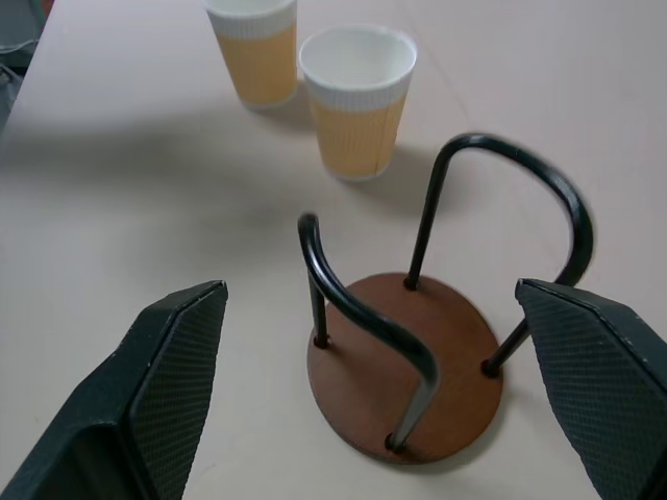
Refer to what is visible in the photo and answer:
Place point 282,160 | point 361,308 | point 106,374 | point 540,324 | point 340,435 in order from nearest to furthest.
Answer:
point 106,374 → point 540,324 → point 361,308 → point 340,435 → point 282,160

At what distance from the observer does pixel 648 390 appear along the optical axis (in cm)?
6.2

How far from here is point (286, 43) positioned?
325 millimetres

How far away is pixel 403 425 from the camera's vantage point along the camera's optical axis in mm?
177

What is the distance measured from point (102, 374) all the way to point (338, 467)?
170mm

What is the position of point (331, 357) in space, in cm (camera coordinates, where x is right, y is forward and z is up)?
(0.2, 22.7, -5.9)

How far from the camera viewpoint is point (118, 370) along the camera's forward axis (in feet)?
0.212

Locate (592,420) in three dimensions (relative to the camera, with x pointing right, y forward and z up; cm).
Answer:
(4.8, 7.3, -3.1)

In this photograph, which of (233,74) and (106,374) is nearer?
(106,374)

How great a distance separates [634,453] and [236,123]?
353 millimetres

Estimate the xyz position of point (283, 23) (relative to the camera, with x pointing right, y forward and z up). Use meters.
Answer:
(-0.034, 0.310, 0.173)

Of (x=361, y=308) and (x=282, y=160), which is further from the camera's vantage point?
(x=282, y=160)

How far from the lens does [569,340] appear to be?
8.1 cm

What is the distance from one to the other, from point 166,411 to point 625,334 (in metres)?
0.078

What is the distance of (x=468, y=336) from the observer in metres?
0.234

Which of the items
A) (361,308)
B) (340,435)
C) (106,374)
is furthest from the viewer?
(340,435)

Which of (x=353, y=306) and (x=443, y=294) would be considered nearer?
(x=353, y=306)

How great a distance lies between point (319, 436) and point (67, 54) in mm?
463

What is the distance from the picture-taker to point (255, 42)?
31.3 centimetres

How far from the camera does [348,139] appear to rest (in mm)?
282

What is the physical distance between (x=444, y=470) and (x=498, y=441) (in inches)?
1.27

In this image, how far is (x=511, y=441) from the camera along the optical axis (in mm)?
208
